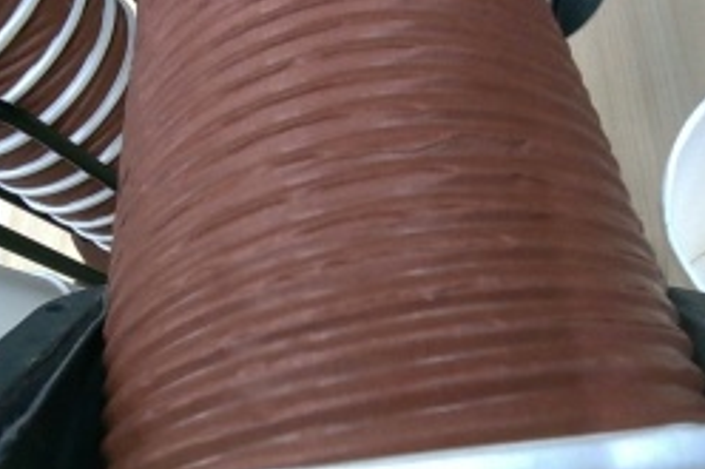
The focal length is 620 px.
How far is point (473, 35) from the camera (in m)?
0.073
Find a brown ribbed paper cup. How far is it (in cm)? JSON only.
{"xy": [396, 339], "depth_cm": 5.7}
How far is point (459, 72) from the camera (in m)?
0.070
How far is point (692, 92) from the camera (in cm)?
23.3
